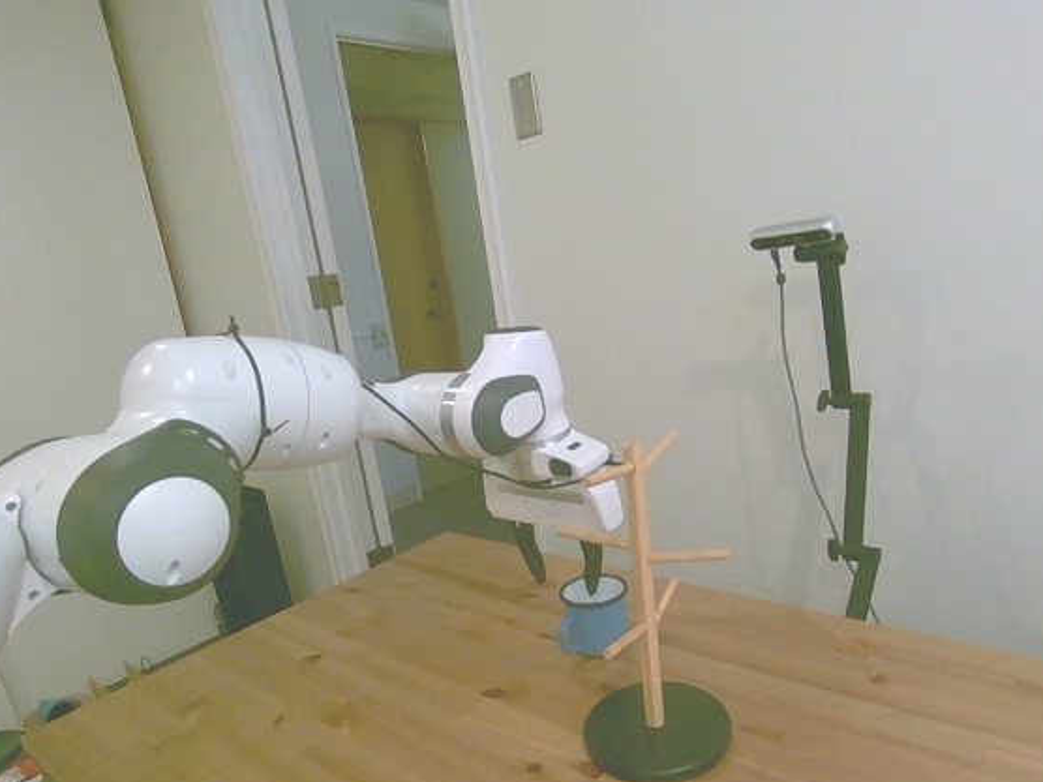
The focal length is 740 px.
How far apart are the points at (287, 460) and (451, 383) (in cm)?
24.4
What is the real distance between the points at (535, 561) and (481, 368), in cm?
30.3
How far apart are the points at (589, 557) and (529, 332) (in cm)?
28.7
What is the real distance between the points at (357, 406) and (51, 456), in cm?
21.6
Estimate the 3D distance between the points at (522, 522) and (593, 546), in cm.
10.9
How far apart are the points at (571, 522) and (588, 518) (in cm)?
2.9
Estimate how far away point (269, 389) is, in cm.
55.7
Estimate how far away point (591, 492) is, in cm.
85.5
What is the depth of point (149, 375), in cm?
51.7
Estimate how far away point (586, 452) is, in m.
0.87
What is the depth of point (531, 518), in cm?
94.6
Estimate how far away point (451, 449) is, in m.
0.81
